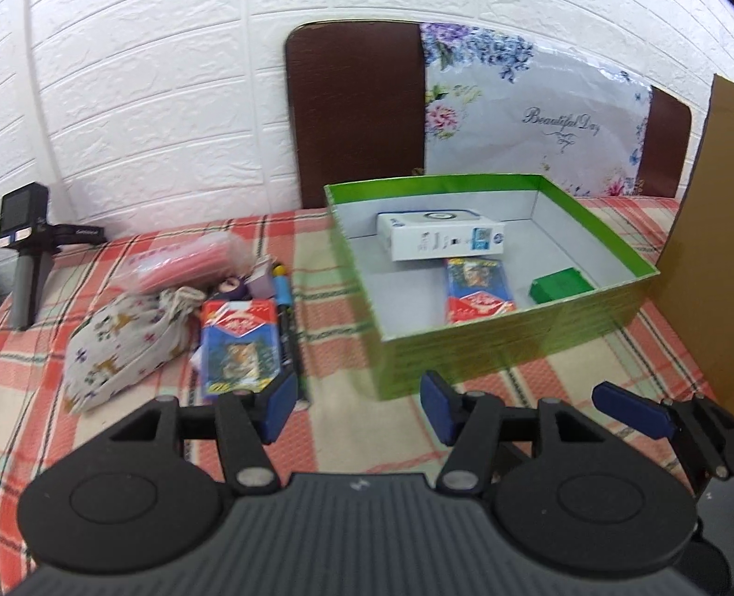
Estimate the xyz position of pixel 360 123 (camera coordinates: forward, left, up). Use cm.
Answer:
(39.3, 0.8, 21.6)

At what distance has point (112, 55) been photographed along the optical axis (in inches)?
10.37

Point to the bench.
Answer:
(367, 443)

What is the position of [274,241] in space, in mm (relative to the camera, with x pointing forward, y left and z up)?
(388, 106, 66)

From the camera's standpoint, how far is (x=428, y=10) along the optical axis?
1.051 ft

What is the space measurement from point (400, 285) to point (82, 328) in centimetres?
28.7

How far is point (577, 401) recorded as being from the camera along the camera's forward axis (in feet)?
0.741

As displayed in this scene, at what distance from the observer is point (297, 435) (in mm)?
215

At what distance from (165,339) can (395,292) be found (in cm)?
20.2

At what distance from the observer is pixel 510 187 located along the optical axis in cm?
38.3

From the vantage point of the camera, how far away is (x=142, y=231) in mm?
434

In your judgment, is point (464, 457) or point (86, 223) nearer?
point (464, 457)

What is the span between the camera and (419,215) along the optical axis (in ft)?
1.112

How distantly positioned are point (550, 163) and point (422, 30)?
0.288 meters

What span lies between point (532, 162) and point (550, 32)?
0.219m

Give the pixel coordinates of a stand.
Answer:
(23,220)

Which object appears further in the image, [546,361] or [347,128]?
[347,128]

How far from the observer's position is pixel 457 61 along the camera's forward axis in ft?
1.151
